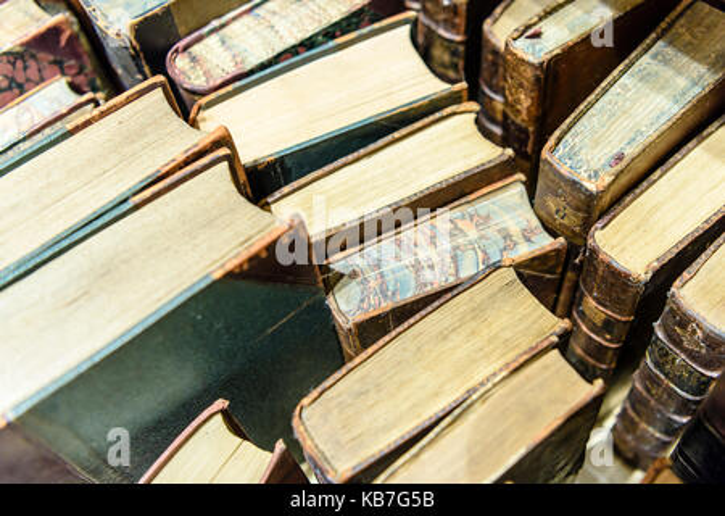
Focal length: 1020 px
Between the leather bound book at x=422, y=374 and the worn leather cover at x=337, y=139, what's the distance?
(A) 12.7 centimeters (B) 6.5 centimeters
Answer:
A
